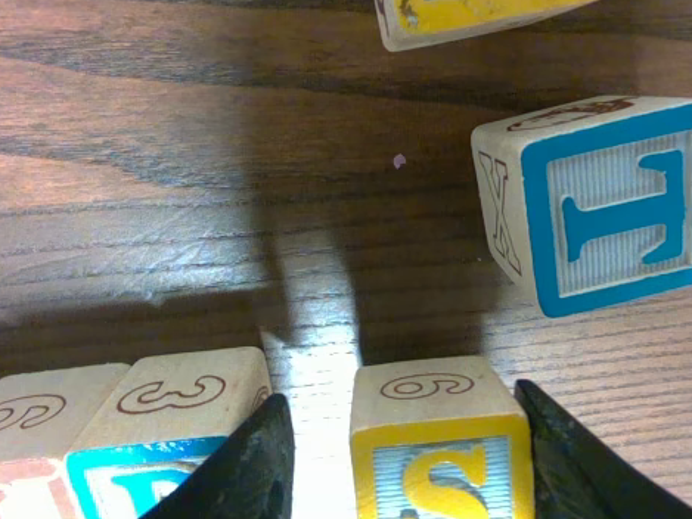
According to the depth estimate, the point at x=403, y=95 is 3.7 inches from the camera.
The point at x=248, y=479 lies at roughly 2.6 inches from the camera.
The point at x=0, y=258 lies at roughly 4.2 inches from the camera.
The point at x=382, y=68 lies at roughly 3.7 inches from the camera.
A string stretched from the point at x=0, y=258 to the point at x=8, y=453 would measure 1.6 inches.
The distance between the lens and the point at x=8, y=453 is 3.5 inches.
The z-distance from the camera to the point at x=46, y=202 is 4.0 inches.
